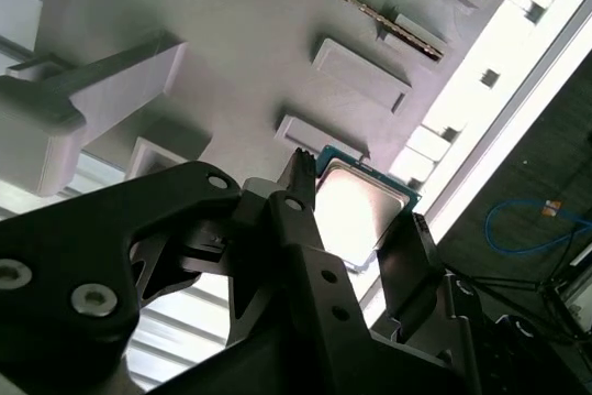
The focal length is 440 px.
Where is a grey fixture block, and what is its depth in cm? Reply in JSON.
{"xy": [335, 59], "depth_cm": 23.8}
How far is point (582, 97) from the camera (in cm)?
107.6
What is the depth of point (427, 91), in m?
0.256
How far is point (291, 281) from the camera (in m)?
0.086
